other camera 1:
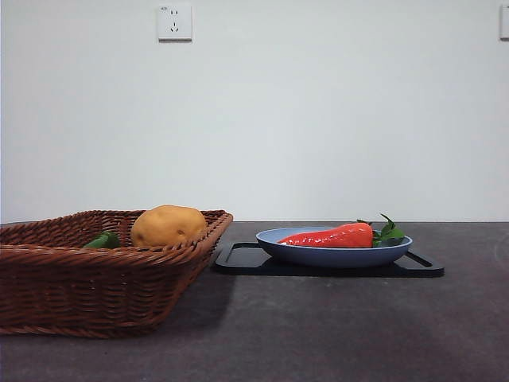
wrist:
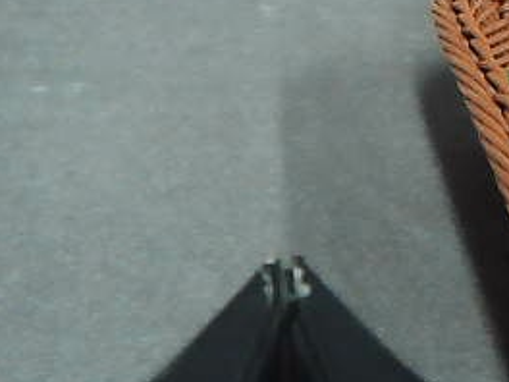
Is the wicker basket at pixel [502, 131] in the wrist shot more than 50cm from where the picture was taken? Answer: no
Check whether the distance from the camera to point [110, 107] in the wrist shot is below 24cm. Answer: no
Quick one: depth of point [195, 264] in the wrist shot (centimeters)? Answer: 30.6cm
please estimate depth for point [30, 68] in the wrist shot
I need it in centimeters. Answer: 41.4cm
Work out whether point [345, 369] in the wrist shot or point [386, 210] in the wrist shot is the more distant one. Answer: point [386, 210] in the wrist shot
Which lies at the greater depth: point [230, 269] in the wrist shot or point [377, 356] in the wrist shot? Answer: point [230, 269] in the wrist shot
